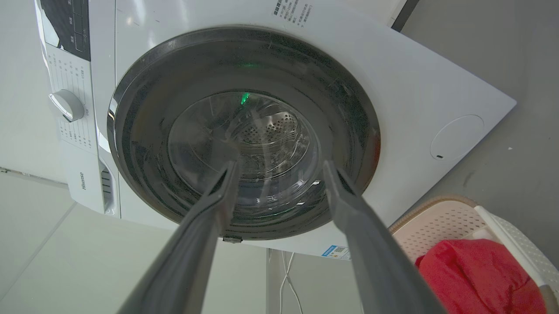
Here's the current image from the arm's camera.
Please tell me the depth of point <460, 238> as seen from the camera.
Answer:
Maybe 42cm.
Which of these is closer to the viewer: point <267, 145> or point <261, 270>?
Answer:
Point <267, 145> is in front.
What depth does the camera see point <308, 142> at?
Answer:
Approximately 44cm.
